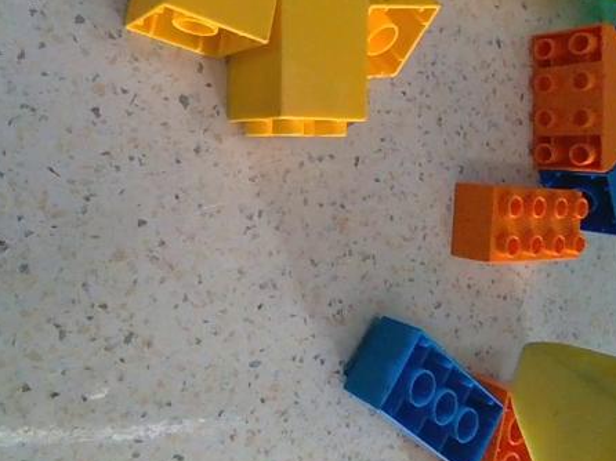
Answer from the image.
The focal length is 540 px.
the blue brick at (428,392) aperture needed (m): 0.031
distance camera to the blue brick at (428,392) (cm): 19.5
